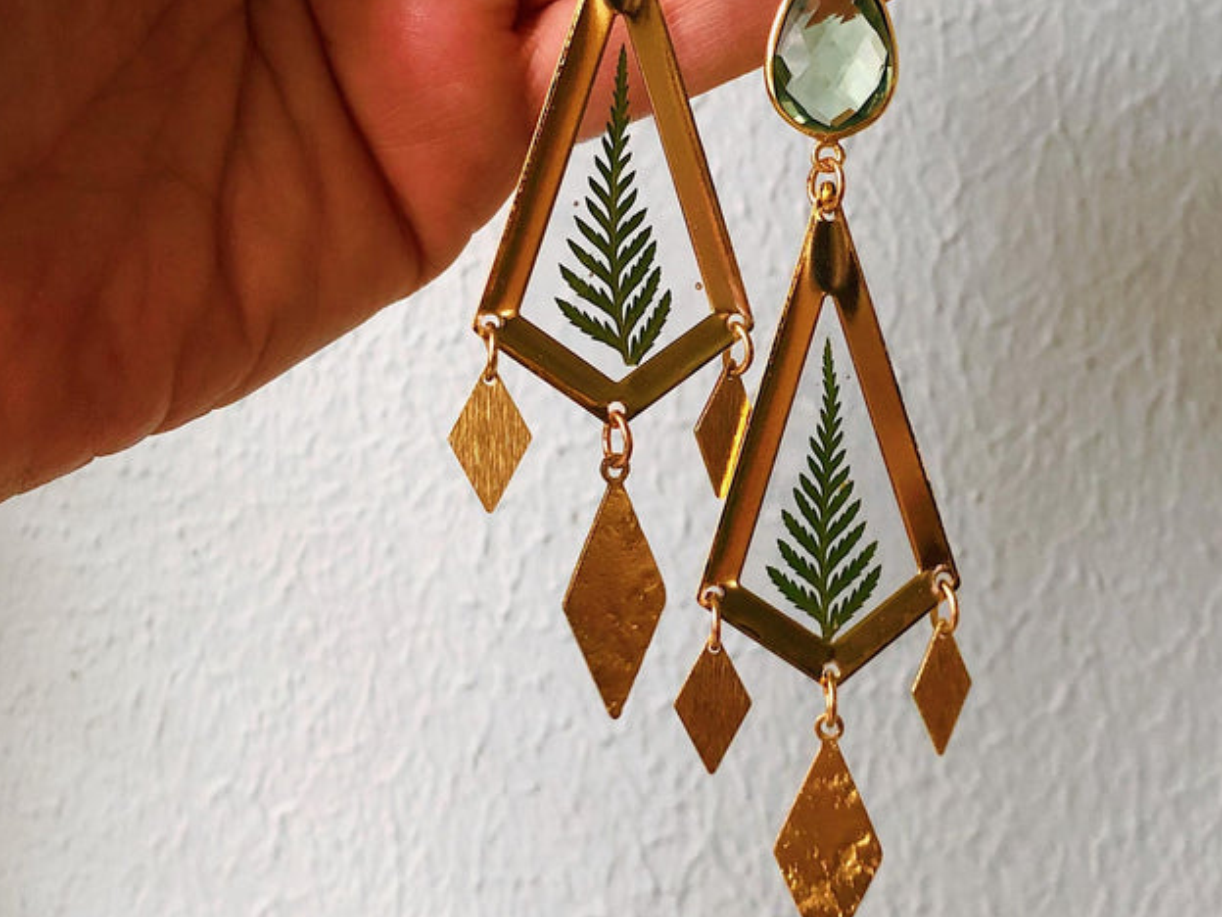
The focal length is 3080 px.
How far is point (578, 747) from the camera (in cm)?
36.7
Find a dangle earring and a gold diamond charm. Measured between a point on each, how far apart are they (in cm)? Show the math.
Dangle earring: at (823, 457), depth ≈ 31.8 cm
Gold diamond charm: at (615, 598), depth ≈ 31.2 cm
Offset across the image ≈ 2.5 cm
Depth offset = 31.8 − 31.2 = 0.6 cm
Straight-line distance = √(offset across the image² + depth offset²) = √(2.5² + 0.6²) = 2.6 cm
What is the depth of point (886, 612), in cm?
31.8
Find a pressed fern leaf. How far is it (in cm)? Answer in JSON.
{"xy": [615, 245], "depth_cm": 31.8}
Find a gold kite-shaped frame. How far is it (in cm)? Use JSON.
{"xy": [553, 159], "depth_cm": 31.7}
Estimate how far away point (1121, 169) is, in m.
0.35
